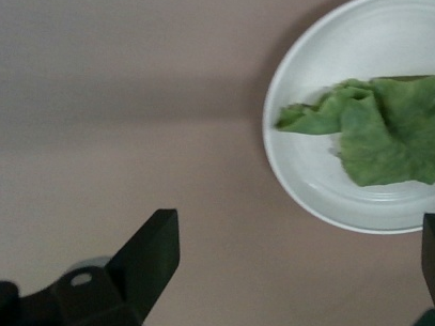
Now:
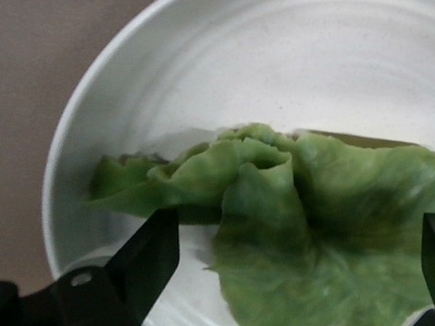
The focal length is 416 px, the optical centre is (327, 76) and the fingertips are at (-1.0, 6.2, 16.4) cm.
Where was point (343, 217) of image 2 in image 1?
[401, 117]
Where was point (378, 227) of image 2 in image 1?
[420, 120]
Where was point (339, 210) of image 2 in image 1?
[399, 114]
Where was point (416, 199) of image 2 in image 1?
out of view
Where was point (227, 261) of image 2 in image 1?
[345, 150]
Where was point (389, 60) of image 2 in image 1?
[413, 35]
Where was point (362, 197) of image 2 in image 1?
[410, 106]
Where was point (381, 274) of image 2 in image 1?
[425, 144]
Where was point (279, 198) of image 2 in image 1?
[369, 113]
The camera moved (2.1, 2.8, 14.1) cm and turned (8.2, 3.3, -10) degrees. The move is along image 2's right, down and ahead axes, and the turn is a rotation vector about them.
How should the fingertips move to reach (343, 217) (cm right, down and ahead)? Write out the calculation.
In image 1: (401, 117)
Lens distortion: small
With the camera's turn undone = (401, 117) rotated by (-8.2, -3.3, 10) degrees = (365, 188)
Shift in y = 188 - 217 = -29 px
Pixels from centre = 188 - 76 = 112 px
Depth = (focal length * move down - pixels from centre * move ahead) / shift = (416 * 2.8 - 112 * 14.1) / (-29) = (1164.8 - 1579.2) / (-29) = -414.4 / (-29) = 14.3 cm
Right of the camera = (x - centre x) * depth / focal length = (343 - 327) * 14.3 / 416 = 0.6 cm
Down from the camera = (y - centre y) * depth / focal length = (217 - 76) * 14.3 / 416 = 4.8 cm
Offset = (right, down, depth) - fingertips = (0.6, 4.8, 14.3) - (-1.0, 6.2, 16.4) = (1.6, -1.4, -2.1) cm
If I closed now, would that point be between the fingertips? maybe
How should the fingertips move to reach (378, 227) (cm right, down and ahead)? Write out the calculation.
In image 1: (420, 120)
Lens distortion: small
With the camera's turn undone = (420, 120) rotated by (-8.2, -3.3, 10) degrees = (383, 194)
Shift in y = 194 - 227 = -33 px
Pixels from centre = 194 - 76 = 118 px
Depth = (focal length * move down - pixels from centre * move ahead) / shift = (416 * 2.8 - 118 * 14.1) / (-33) = (1164.8 - 1663.8) / (-33) = -499 / (-33) = 15.1 cm
Right of the camera = (x - centre x) * depth / focal length = (378 - 327) * 15.1 / 416 = 1.9 cm
Down from the camera = (y - centre y) * depth / focal length = (227 - 76) * 15.1 / 416 = 5.5 cm
Offset = (right, down, depth) - fingertips = (1.9, 5.5, 15.1) - (-1.0, 6.2, 16.4) = (2.9, -0.7, -1.3) cm
If I closed now, would that point be between the fingertips? maybe
